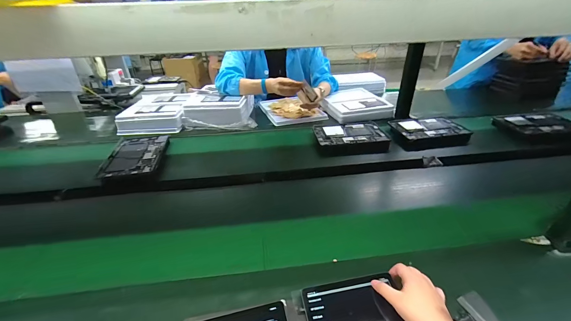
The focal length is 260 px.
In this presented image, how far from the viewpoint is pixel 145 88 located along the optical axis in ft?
4.956

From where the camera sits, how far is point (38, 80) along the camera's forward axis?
3.915 ft

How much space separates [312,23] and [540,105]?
61.22 inches

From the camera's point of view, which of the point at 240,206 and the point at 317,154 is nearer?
the point at 240,206

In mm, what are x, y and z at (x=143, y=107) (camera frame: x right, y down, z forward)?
(-618, -233, 1149)

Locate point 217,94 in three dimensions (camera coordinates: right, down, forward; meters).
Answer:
(-0.302, -0.295, 1.178)

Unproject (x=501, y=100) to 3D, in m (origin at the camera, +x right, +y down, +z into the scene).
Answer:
(1.165, -0.323, 1.417)

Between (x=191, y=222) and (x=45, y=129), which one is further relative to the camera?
(x=45, y=129)

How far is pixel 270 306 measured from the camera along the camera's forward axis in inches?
17.21

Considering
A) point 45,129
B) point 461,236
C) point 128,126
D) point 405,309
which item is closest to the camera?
point 405,309

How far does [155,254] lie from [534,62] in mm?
1700

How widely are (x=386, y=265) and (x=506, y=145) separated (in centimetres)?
89.2

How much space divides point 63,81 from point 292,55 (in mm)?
1081

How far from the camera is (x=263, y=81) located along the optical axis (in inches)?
43.93

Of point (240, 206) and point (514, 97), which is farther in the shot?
point (514, 97)

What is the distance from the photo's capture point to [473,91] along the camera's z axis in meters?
1.534

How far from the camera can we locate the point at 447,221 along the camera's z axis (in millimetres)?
753

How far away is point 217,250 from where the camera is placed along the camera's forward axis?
75.7 cm

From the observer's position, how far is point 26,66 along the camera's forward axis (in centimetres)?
113.4

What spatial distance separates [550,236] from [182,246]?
866mm

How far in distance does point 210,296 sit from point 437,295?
1.323ft

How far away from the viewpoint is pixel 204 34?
30.4cm

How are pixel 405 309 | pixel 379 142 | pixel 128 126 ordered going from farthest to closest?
pixel 128 126 > pixel 379 142 > pixel 405 309
